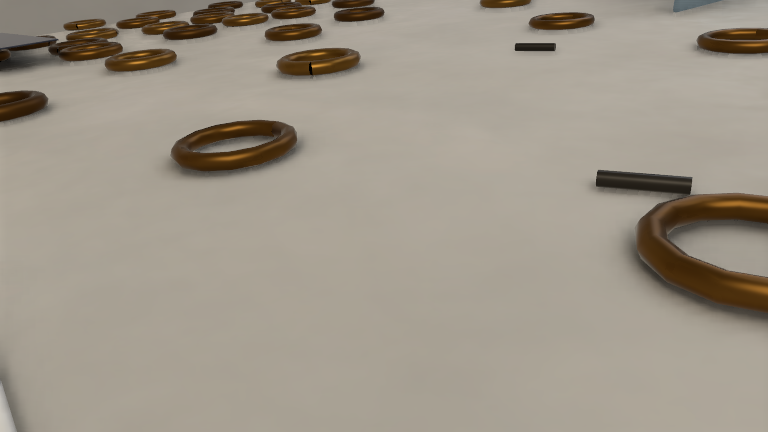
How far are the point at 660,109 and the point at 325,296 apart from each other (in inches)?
7.79

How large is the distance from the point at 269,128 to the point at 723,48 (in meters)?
0.279

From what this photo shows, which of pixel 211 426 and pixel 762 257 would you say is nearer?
pixel 211 426

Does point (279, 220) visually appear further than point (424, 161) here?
No

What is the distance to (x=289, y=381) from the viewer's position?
12.3 centimetres

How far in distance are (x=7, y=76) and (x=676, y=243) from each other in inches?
22.24

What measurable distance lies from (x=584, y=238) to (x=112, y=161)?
0.209 metres

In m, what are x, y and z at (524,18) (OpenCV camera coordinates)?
(0.136, -0.191, 0.585)

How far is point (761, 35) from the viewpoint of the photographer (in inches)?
15.29

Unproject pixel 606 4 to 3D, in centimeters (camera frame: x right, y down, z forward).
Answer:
(23.2, -22.0, 62.8)

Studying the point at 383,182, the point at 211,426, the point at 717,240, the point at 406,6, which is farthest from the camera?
the point at 406,6

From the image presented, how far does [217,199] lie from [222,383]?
0.106m

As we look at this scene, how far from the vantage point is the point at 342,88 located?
37.0 centimetres

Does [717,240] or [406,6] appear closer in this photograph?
[717,240]

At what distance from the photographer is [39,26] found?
1186 millimetres

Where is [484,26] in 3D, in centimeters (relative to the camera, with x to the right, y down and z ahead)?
(9.3, -17.6, 55.9)

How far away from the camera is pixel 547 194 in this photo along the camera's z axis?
198 mm

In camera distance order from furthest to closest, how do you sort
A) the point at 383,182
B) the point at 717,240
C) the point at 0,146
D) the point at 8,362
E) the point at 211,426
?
the point at 0,146 > the point at 383,182 > the point at 717,240 > the point at 8,362 > the point at 211,426

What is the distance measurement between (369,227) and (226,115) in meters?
0.178

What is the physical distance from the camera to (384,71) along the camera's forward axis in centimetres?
40.7

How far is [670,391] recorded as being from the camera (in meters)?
0.112

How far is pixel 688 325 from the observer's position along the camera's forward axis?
12.9 centimetres

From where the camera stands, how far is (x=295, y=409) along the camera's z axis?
11.6 cm
